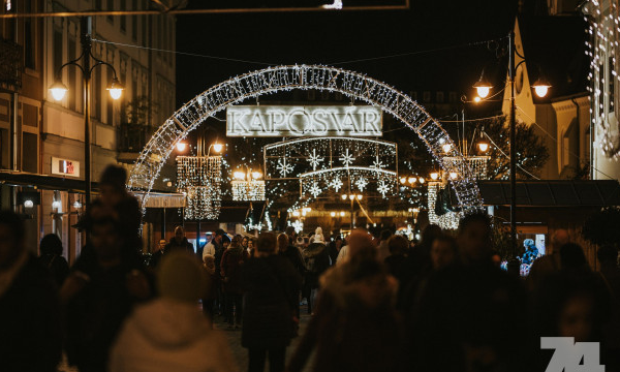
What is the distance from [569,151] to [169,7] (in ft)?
135

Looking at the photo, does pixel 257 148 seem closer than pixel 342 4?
No

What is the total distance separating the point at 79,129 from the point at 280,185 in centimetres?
3036

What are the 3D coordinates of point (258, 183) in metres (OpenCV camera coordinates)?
(-2.31, -0.12, 45.20)

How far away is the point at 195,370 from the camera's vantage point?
4.95 meters

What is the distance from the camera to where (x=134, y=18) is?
4356cm

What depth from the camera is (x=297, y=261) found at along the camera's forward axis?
19369mm

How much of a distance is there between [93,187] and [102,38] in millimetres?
15296

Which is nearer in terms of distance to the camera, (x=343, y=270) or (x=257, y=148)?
(x=343, y=270)

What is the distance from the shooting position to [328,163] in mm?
58796

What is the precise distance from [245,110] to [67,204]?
9.27 meters

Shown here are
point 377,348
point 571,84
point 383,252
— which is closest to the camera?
point 377,348

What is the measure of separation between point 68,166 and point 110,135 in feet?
18.9

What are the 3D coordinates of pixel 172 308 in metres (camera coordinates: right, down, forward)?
(-0.68, 0.61, 4.96)

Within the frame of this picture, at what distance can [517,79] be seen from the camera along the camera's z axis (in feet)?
197

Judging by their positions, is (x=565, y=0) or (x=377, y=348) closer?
(x=377, y=348)

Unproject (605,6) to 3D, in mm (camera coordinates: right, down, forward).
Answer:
(9011, -5476, 30686)

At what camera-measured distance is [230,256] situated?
2065cm

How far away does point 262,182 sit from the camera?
1755 inches

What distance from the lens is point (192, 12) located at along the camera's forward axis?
11.1 m

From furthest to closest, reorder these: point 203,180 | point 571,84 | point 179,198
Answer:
point 571,84, point 203,180, point 179,198

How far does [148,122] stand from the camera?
45.0 m

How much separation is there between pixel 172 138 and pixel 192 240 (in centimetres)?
1896
